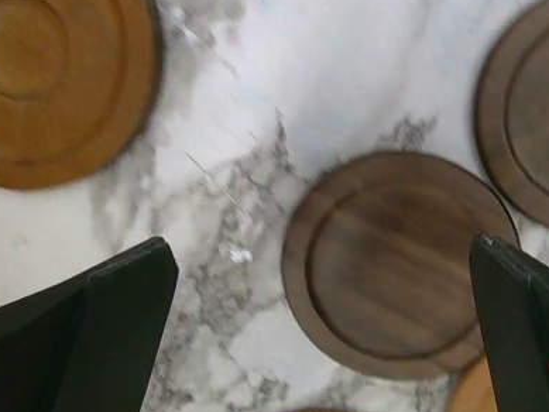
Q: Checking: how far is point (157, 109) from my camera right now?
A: 220 mm
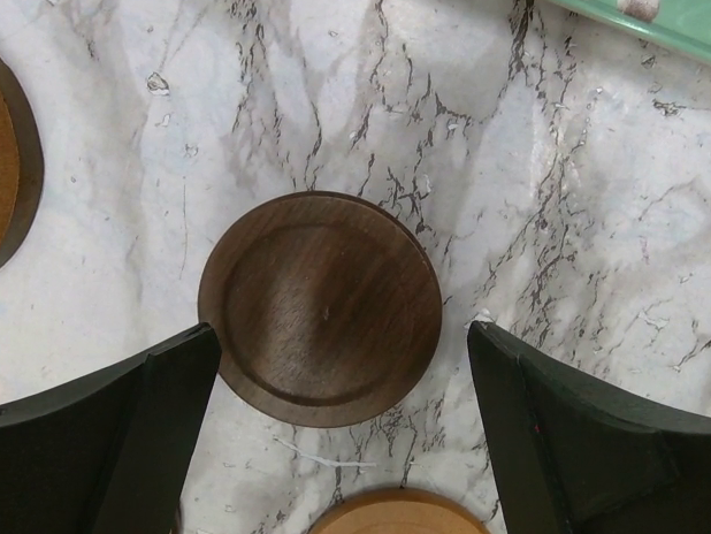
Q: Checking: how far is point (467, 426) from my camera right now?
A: 178 mm
